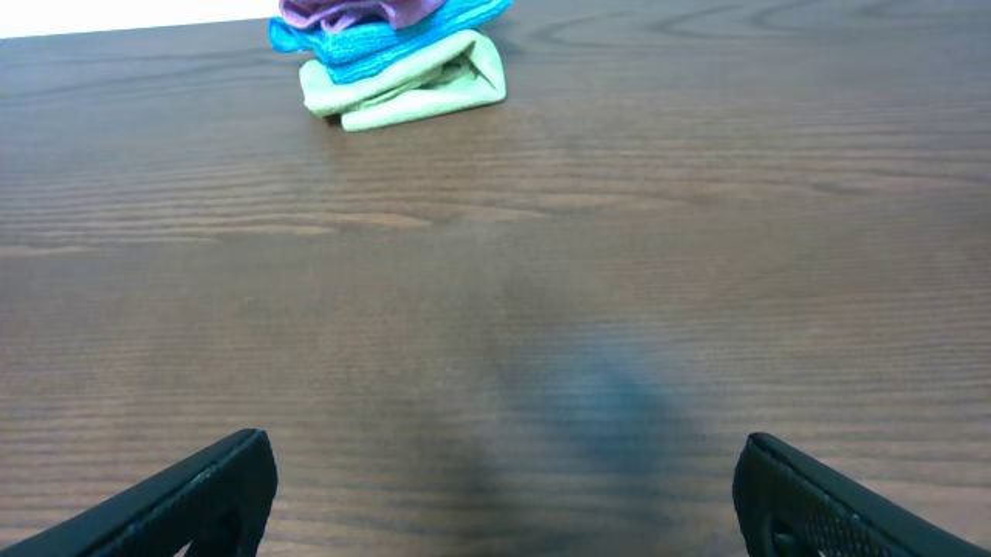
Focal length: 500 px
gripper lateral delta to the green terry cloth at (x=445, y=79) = 4.2 centimeters left
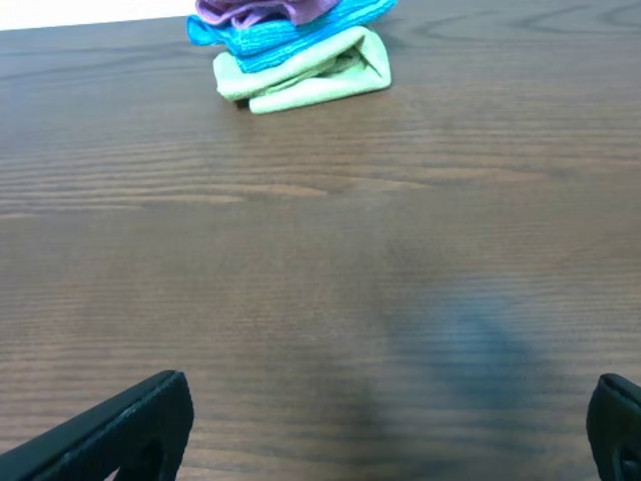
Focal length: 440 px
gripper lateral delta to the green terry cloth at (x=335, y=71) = 4.4 centimeters left
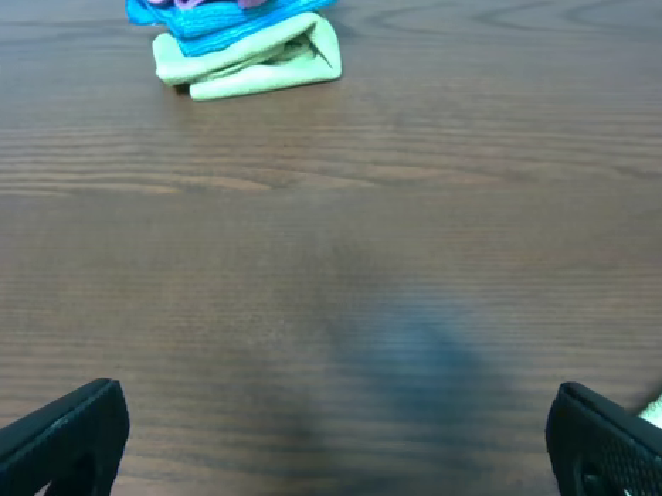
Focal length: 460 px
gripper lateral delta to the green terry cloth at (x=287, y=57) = 3.8 centimeters left
